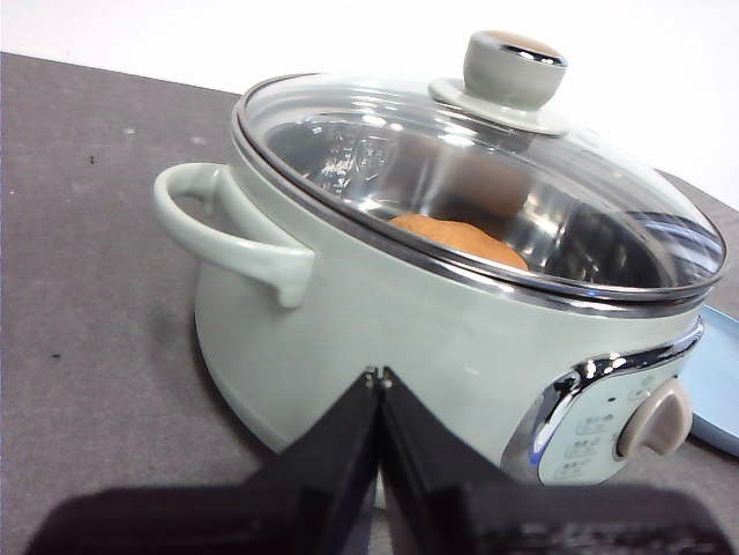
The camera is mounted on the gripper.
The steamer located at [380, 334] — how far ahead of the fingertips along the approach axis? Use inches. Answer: 2.1 inches.
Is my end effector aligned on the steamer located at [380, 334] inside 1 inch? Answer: Yes.
